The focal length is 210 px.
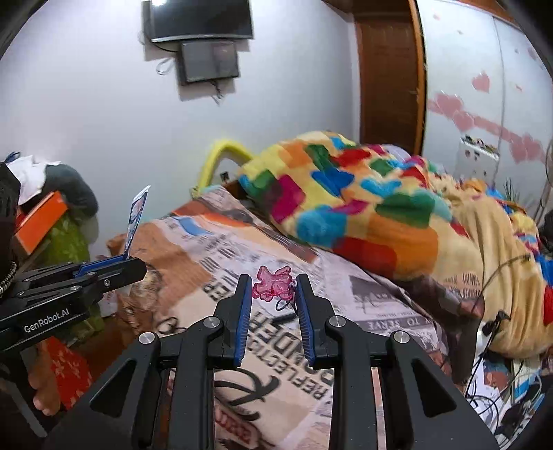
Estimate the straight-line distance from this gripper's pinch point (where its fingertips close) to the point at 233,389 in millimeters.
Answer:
255

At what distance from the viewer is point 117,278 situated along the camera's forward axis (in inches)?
4.70

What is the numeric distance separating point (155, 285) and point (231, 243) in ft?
0.735

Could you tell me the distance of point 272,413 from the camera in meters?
0.223

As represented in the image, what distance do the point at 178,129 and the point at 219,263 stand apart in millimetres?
1022

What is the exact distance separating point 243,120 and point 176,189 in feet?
2.230

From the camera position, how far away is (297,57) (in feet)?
4.723

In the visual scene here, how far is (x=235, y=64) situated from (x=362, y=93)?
1896mm

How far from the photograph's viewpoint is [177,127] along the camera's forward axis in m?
1.104

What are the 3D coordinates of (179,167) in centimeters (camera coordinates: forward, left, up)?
(122.6, 56.7, 39.1)

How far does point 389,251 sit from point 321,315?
1.393 feet

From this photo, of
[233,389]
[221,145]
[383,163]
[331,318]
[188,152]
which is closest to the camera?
[331,318]

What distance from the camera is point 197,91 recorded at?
107.5 cm

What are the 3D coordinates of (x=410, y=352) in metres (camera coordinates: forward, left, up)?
(0.054, -0.050, -0.044)

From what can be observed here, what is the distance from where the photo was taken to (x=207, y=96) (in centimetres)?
113.9

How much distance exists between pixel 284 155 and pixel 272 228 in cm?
30.0

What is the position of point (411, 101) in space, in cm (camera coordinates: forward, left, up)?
(173.1, -164.2, 147.2)

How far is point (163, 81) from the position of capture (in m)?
0.907

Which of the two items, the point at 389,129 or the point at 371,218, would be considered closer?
the point at 371,218

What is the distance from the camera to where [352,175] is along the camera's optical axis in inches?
27.83

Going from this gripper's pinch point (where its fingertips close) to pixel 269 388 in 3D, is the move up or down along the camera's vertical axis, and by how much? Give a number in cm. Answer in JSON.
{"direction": "down", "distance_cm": 20.4}

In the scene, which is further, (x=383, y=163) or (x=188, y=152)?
(x=188, y=152)

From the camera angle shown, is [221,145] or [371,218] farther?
[221,145]

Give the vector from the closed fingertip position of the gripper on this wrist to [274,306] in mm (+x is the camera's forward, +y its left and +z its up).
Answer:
(255, -9, -109)

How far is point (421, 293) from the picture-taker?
35.0 cm

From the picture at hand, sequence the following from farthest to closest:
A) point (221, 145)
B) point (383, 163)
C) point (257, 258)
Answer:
point (221, 145), point (383, 163), point (257, 258)

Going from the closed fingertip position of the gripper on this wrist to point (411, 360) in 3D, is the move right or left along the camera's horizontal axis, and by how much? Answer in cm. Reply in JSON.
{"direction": "right", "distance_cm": 4.8}
